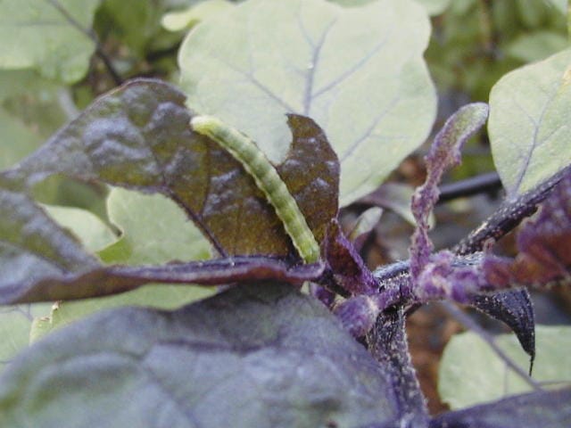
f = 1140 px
distance camera the purple-tinged leaf at (x=190, y=168)
No need to be exact. About 185 millimeters from the camera.
Looking at this photo, would you say the spot at (x=200, y=345) is nearer to the camera than the spot at (x=275, y=200)? Answer yes or no. Yes
Along the viewing direction, how far away is the spot at (x=353, y=326)? No need to be exact. Around 177 millimeters.
Can you tell how far the spot at (x=12, y=234) is from the camera? No need to be exact. About 169 millimeters.
For the log: distance between the purple-tinged leaf at (x=190, y=168) and the spot at (x=12, y=234)? No need to be exact. Just about 31 millimeters.
